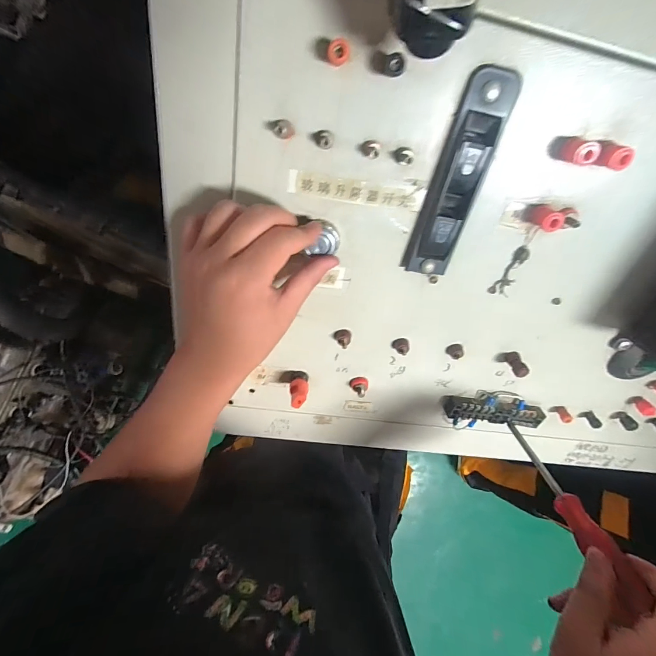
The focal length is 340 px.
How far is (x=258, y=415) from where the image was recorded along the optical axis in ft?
1.302

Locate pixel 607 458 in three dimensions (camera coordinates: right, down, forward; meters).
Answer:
(0.396, 0.185, 0.476)

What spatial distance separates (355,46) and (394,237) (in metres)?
0.125

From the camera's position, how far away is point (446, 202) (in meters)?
0.256

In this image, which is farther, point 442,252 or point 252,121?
point 442,252

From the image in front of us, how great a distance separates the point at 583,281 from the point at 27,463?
1.127 meters

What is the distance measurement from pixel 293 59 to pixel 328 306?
0.178 m

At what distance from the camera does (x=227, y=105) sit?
21.9cm

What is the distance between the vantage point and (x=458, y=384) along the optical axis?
0.376 metres

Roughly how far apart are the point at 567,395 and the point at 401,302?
263 mm

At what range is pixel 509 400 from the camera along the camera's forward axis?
1.302 ft

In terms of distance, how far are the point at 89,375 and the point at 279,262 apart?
753 millimetres

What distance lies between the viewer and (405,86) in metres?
0.213

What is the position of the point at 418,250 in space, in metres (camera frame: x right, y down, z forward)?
(0.073, -0.063, 0.271)

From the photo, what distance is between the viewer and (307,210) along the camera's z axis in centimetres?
25.6

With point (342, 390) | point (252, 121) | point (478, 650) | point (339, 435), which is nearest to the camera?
point (252, 121)

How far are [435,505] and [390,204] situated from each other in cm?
148.8

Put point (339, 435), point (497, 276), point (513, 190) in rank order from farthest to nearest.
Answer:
1. point (339, 435)
2. point (497, 276)
3. point (513, 190)

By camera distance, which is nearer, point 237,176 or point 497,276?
point 237,176

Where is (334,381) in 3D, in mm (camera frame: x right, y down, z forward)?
(7, 59, 363)

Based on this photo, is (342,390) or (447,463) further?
(447,463)

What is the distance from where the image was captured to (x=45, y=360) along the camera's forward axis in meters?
0.759

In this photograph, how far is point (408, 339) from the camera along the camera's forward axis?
33.4 centimetres
